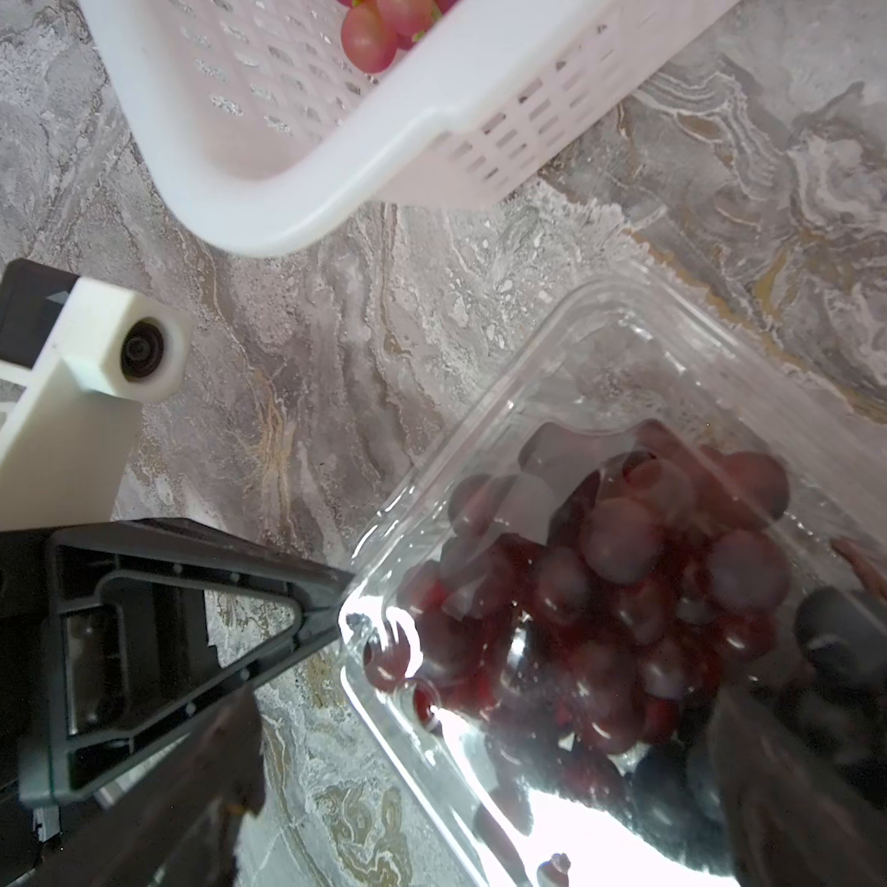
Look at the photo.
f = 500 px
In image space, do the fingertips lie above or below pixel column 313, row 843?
Above
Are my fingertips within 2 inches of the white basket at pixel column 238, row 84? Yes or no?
No
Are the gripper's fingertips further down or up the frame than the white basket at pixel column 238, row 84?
Down
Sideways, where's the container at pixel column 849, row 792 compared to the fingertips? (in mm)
53 millimetres right
